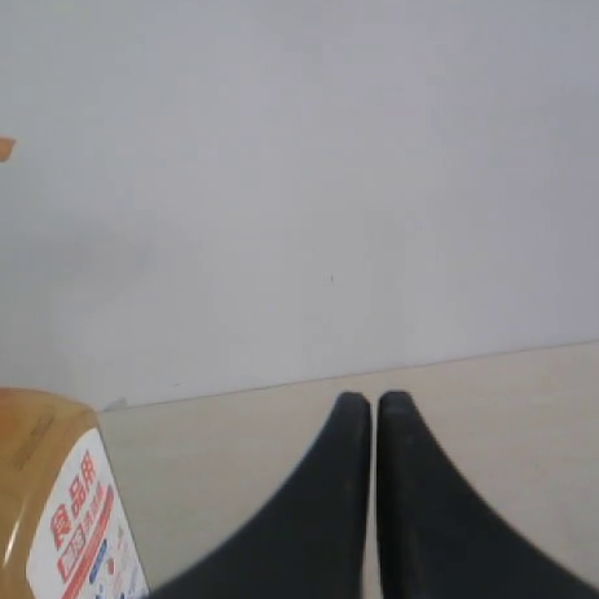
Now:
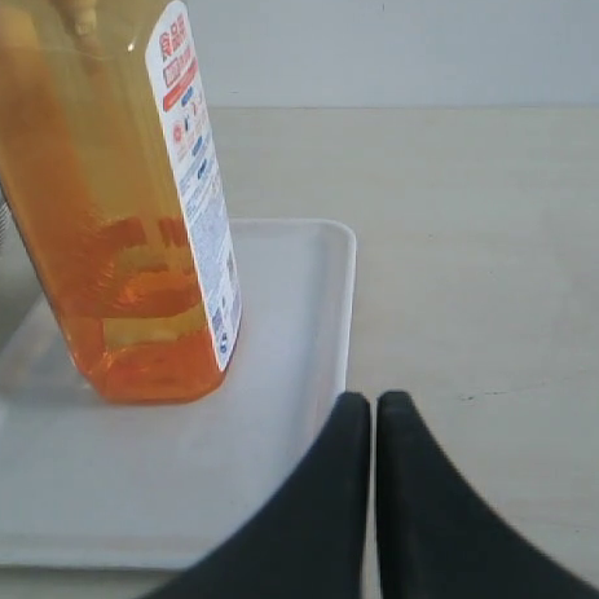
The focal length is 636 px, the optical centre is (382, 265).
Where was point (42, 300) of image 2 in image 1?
out of view
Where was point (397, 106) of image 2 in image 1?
[359, 373]
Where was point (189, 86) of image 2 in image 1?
[101, 540]
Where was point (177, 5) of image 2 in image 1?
[82, 443]
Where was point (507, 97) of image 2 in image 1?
[475, 347]
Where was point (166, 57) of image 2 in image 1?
[62, 540]
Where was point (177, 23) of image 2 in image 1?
[81, 472]
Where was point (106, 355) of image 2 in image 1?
out of view
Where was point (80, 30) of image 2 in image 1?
out of view
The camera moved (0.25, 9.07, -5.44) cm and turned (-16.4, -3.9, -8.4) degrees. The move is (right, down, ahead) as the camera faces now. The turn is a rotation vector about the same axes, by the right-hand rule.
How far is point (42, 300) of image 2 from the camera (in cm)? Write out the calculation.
Match in image 1: out of view, so can't triangulate
Depth ≈ 40.6 cm
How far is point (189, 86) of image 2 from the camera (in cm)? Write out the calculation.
Match in image 1: (101, 540)
Lens distortion: small
Corrected for the turn = (101, 540) rotated by (16.4, 3.9, 8.4) degrees = (147, 303)
Parallax in y = 303 − 86 = 217 px
Pixels from centre = 303 − 265 = 38 px
Depth = (focal length × move down − pixels from centre × move ahead) ÷ parallax = (636 × 9.07 − 38 × (-5.44)) ÷ 217 = (5768.52 − (-206.72)) ÷ 217 = 5975.24 ÷ 217 = 27.5 cm
